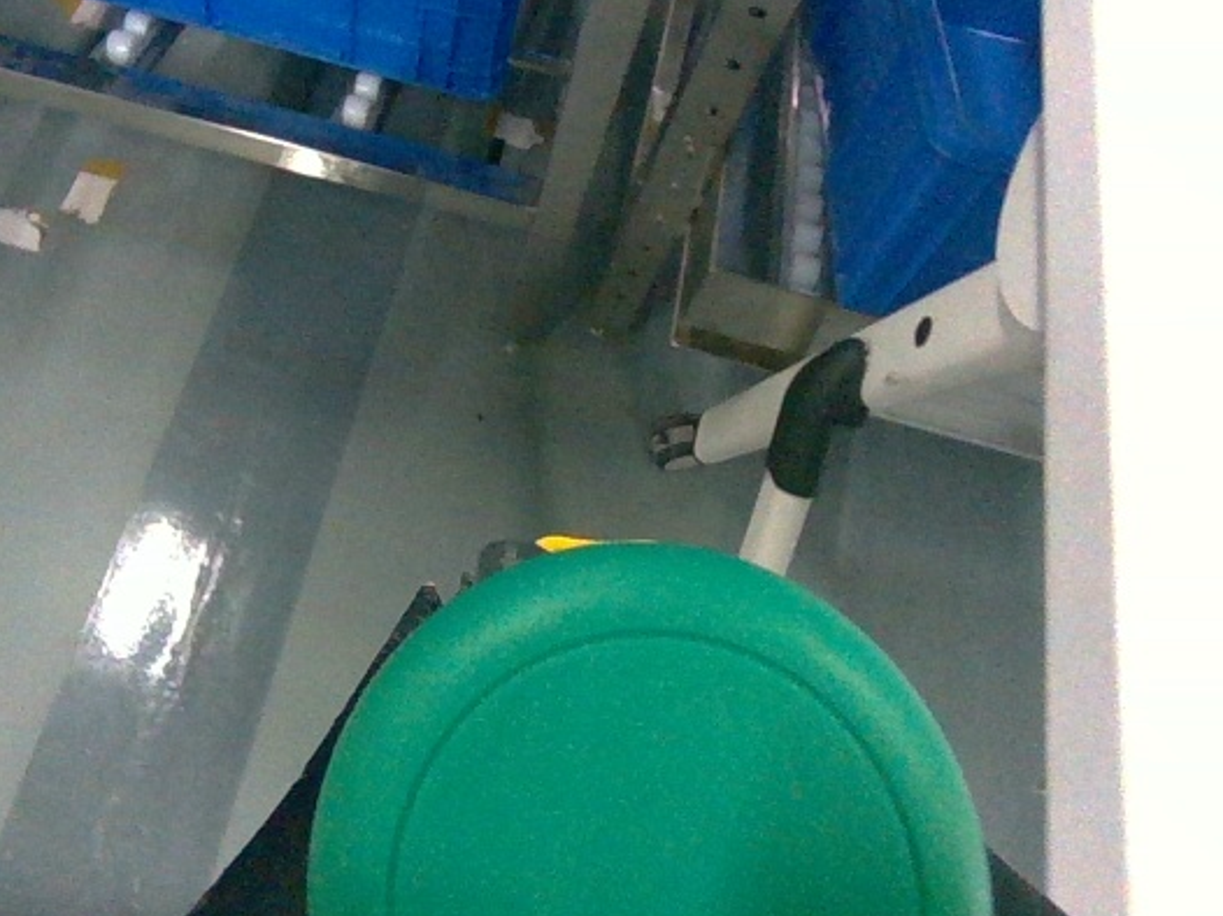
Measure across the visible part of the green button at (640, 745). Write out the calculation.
Actual size ≈ 4.1 cm
Edges: (338, 745), (947, 745)
Size in pixels = 947 - 338 = 609 px
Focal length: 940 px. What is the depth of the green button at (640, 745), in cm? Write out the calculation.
Distance from the camera = focal length * actual size / size in pixels = 940 * 4.1 / 609 = 6.3 cm
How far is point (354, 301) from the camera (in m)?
1.079
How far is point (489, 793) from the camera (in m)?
0.062
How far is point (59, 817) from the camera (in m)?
0.823
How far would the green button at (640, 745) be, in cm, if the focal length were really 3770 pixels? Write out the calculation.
Distance from the camera = focal length * actual size / size in pixels = 3770 * 4.1 / 609 = 25.4 cm
